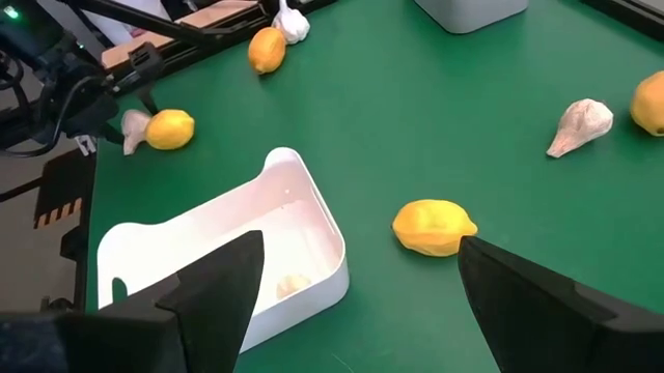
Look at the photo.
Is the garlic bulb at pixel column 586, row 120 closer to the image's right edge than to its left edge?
Yes.
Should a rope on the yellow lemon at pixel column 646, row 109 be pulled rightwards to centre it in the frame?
No.
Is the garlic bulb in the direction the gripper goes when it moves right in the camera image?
Yes.
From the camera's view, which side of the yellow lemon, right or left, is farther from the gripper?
Right.
